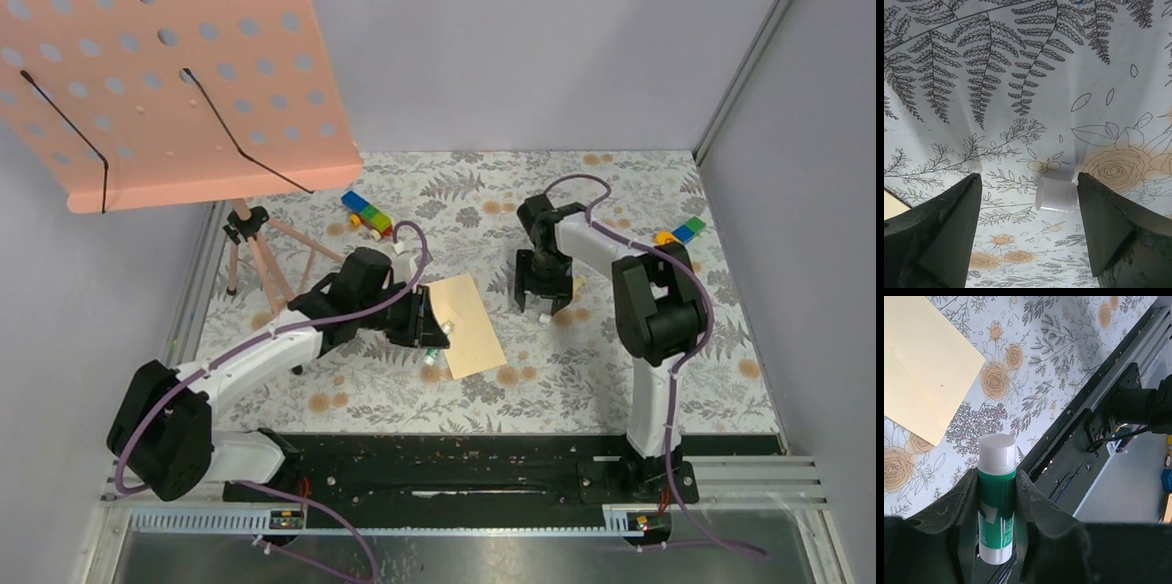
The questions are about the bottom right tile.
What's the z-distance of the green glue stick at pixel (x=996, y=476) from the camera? 12.1cm
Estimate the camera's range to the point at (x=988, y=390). 28.9cm
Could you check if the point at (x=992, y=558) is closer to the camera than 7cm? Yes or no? no
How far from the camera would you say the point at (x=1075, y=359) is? 40.1cm
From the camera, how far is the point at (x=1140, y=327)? 55.3cm
